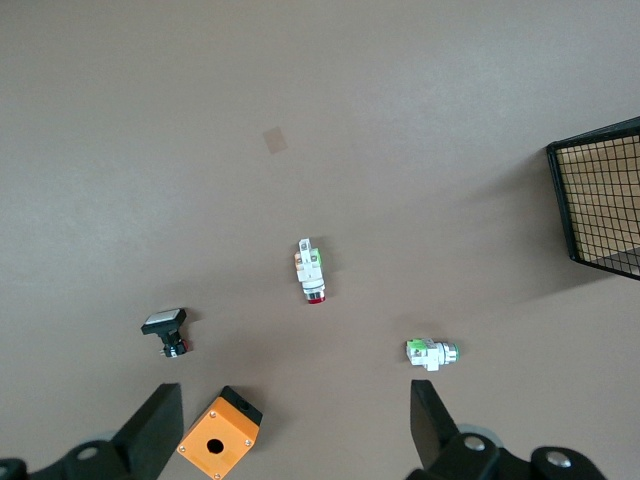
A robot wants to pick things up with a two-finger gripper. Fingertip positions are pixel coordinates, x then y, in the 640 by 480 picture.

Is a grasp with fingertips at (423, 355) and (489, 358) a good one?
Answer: No

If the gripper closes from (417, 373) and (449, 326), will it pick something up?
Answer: Yes

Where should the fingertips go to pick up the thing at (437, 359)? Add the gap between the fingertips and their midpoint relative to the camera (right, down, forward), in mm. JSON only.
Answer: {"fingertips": [[397, 352], [463, 350]], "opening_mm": 89, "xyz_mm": [146, 146, 526]}

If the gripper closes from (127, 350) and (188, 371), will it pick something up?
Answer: No

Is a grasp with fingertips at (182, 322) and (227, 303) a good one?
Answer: No

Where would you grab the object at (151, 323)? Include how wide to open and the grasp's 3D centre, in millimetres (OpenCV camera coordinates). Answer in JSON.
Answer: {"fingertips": [[150, 336], [193, 315]], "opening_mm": 69, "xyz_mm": [-207, 112, 529]}

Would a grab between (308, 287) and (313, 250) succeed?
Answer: No

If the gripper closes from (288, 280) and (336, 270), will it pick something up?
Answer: Yes

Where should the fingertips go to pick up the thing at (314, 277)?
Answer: [[291, 272], [329, 266]]

